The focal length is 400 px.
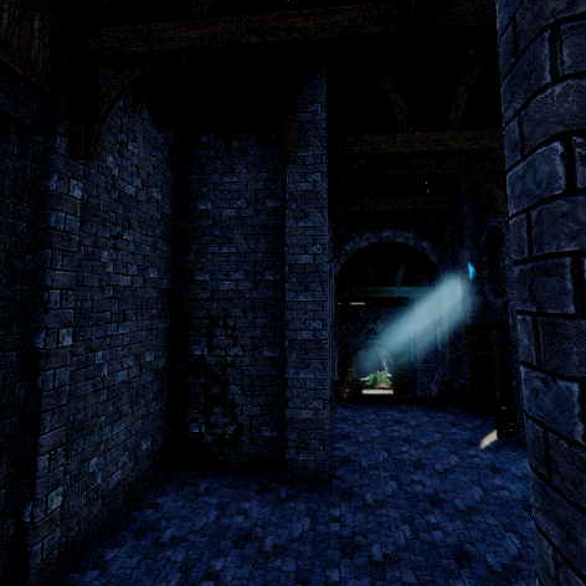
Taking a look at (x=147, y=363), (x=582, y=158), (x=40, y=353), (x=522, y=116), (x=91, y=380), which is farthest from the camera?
(x=147, y=363)

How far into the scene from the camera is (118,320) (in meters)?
6.44

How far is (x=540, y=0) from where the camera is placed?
4.46 ft

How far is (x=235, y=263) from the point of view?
27.5 ft

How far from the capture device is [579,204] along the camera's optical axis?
4.25ft

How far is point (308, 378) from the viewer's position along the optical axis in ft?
25.9

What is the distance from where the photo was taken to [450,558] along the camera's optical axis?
5.75 metres

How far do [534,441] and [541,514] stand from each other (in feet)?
0.86

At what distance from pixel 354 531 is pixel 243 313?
4193mm

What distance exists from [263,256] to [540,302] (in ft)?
23.1

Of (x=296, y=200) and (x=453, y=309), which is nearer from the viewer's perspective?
(x=296, y=200)

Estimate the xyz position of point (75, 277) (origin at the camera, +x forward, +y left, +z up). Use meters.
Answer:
(5.23, 2.89, 0.23)

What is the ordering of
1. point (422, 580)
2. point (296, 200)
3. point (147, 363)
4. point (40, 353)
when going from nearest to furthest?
point (40, 353), point (422, 580), point (147, 363), point (296, 200)

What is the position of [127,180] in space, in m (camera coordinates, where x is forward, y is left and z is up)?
(6.51, 2.81, 1.92)

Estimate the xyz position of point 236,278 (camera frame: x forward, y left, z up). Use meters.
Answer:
(8.38, 1.20, 0.34)

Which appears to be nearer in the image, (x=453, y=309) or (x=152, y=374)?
(x=152, y=374)

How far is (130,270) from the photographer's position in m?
6.76

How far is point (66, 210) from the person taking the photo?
16.4 ft

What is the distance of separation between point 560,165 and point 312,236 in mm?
6642

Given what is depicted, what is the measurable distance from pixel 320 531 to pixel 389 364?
4838 cm

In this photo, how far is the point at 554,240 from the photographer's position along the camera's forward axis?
4.52ft

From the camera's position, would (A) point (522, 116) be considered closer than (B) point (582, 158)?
No

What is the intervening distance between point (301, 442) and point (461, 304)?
975cm
